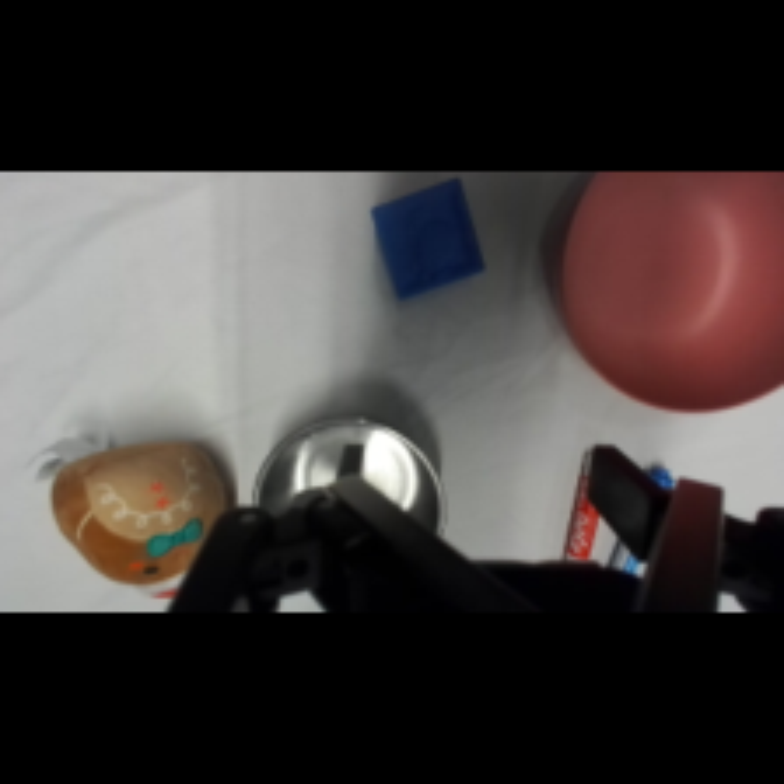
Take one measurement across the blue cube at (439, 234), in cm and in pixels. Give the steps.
True size: about 5.4 cm
Opposite edges: (384, 254), (470, 224)
Size in pixels = sqrt((470 - 384)^2 + (254 - 224)^2) = 91 px
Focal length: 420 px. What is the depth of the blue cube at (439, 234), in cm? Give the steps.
Distance = focal length * true size / size in pixels = 420 * 5.4 / 91 = 24.9 cm
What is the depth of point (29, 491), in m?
0.342
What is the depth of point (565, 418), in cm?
32.4
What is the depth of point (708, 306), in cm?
30.1
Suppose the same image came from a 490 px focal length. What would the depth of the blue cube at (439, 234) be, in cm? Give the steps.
Distance = focal length * true size / size in pixels = 490 * 5.4 / 91 = 29.1 cm
